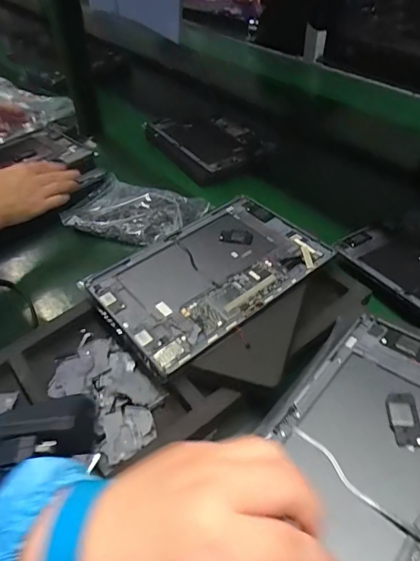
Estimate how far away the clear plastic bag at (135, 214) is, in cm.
68.6
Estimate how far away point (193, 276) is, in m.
0.508
